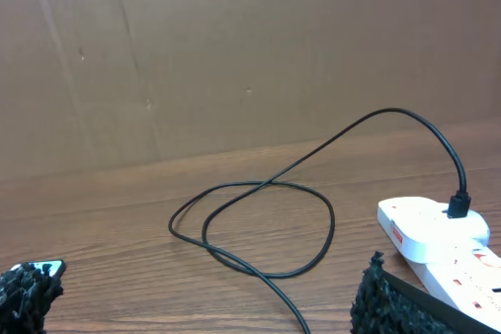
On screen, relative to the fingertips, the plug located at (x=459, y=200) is higher.
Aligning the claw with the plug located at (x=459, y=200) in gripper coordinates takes 21.6 cm right and 6.9 cm down.
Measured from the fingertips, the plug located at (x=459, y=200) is 28.0 cm away.
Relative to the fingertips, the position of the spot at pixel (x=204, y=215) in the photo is higher.
